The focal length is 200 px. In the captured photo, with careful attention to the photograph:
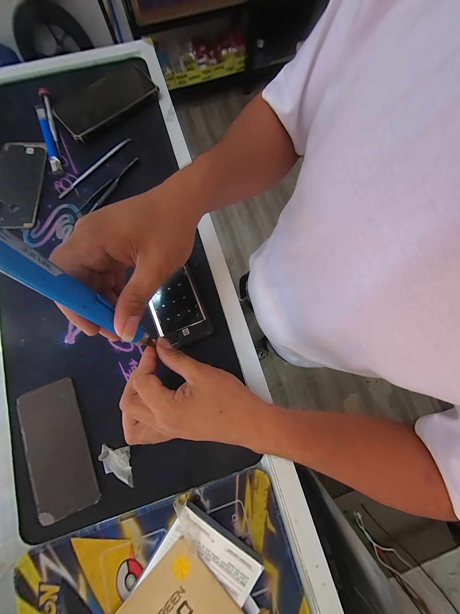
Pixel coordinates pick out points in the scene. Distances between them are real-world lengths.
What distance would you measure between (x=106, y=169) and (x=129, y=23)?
227.3cm

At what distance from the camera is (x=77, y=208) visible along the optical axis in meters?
0.314

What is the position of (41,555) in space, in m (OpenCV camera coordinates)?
(-0.215, 0.284, 0.233)

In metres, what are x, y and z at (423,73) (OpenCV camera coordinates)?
(0.112, -0.135, 0.118)

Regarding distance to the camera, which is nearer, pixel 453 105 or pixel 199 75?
pixel 453 105

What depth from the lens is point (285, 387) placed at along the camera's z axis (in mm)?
1270

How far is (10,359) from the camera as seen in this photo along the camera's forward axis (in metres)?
0.267

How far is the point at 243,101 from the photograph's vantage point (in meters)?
1.771

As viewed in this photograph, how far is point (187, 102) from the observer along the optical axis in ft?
5.278

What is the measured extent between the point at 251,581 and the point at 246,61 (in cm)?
257.0

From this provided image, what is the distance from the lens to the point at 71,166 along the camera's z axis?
33.1cm

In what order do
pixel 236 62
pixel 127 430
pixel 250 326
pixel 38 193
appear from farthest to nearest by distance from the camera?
pixel 236 62 > pixel 250 326 > pixel 38 193 > pixel 127 430

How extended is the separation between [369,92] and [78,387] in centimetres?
41.2

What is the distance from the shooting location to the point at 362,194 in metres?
0.151

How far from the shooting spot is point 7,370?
0.268 m

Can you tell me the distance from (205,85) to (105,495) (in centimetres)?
240.0

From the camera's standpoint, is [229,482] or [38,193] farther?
[38,193]

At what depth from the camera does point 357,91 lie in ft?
0.504

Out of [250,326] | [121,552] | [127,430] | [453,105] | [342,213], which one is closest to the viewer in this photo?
[453,105]

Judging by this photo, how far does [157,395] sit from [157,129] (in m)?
0.412

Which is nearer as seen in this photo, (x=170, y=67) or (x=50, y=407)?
(x=50, y=407)

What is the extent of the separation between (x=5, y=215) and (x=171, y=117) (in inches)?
12.05

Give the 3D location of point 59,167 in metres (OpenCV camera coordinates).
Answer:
(-0.269, -0.219, 0.321)
